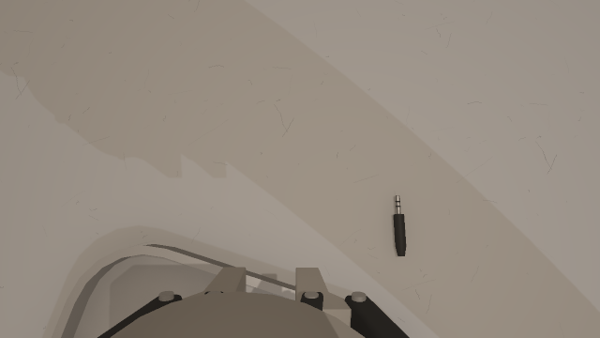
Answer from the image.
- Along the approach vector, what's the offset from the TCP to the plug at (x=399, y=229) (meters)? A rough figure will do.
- The plug at (x=399, y=229) is 0.11 m ahead.
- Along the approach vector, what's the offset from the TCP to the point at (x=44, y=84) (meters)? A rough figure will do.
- The point at (x=44, y=84) is 0.14 m ahead.
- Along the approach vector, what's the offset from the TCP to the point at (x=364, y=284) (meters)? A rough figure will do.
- The point at (x=364, y=284) is 0.11 m ahead.
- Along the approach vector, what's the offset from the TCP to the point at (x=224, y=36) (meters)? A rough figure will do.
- The point at (x=224, y=36) is 0.15 m ahead.
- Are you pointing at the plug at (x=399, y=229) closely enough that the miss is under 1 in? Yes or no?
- no
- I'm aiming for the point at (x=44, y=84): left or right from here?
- Left, judging by the image.
